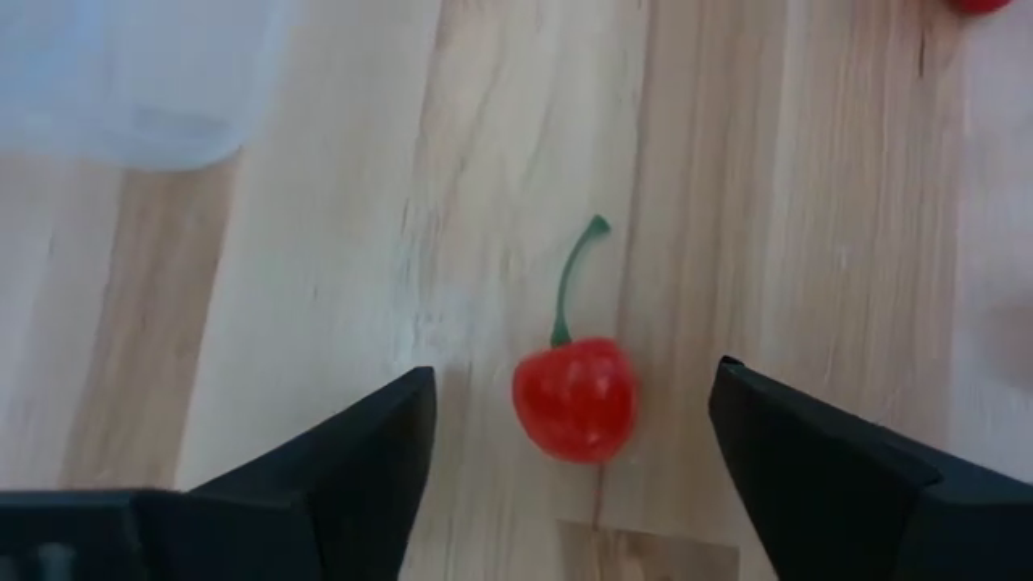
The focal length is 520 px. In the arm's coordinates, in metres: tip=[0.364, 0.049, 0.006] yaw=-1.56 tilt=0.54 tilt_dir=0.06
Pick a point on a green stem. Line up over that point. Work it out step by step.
Green stem: pixel (598, 231)
Where the gripper would land: (569, 386)
Offset right in the picture: about 0.008 m
Offset up in the picture: about 0.037 m
Picture right, in the arm's axes = (cos(yaw), sin(yaw)) = (cos(-1.56), sin(-1.56)) = (0.011, -1.000)
Picture up, in the arm's axes = (-sin(yaw), cos(yaw)) = (1.000, 0.011)
Move = offset right * picture right + offset up * picture up = 0.008 * (0.011, -1.000) + 0.037 * (1.000, 0.011) = (0.037, -0.008) m
Target = tip + move = (0.364, 0.049) + (0.037, -0.008) = (0.401, 0.041) m
Distance to move = sqrt(0.037^2 + (-0.008)^2) = 0.038 m
Lined up before the move (within 0.02 m)? 0.038 >= 0.02, so no
